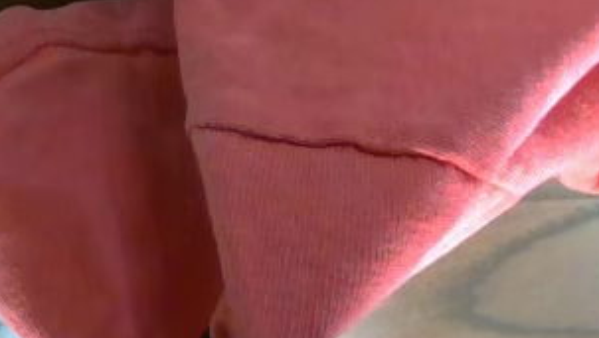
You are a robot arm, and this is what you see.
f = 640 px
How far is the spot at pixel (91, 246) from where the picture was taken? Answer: 16.6 cm
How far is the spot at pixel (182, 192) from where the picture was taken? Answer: 18.1 cm
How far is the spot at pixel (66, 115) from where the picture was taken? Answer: 17.1 cm
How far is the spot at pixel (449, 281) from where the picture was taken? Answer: 28.8 cm
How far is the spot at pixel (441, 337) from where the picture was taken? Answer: 30.1 cm
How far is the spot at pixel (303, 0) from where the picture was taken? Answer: 17.3 cm
